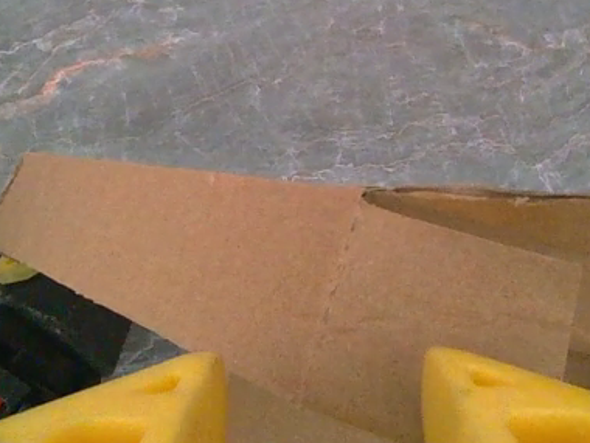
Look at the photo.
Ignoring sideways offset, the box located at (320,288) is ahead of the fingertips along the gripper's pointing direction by 2.3 centimeters.
